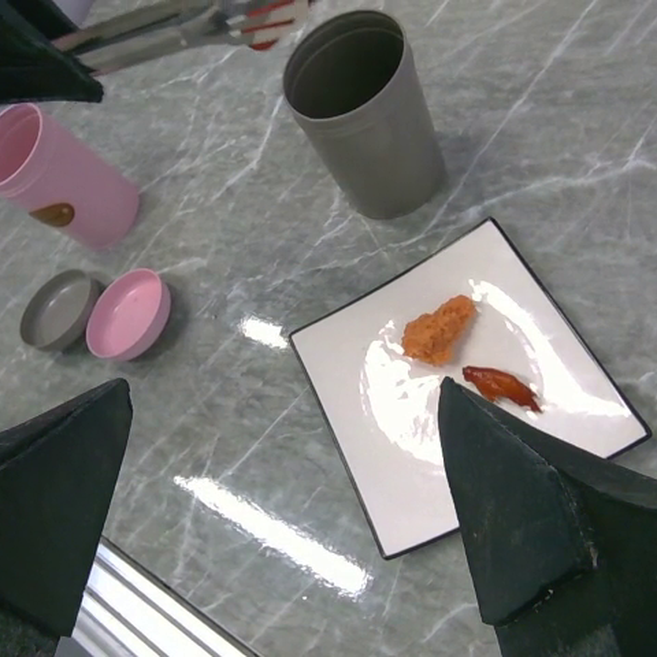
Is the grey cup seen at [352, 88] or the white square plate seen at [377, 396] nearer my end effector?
the white square plate
